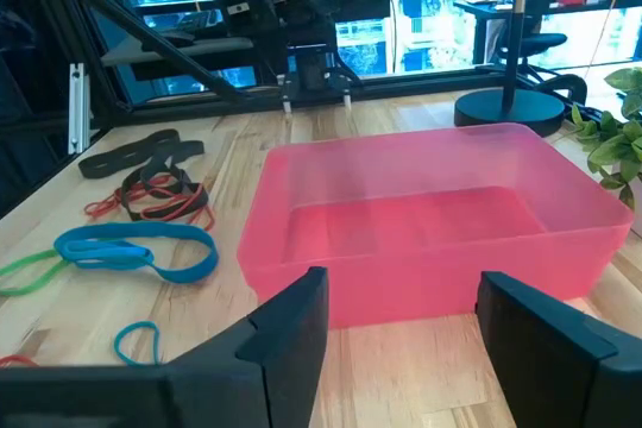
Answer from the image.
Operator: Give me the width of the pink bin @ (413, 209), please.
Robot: 25 cm.
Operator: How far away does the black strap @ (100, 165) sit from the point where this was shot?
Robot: 52 cm.
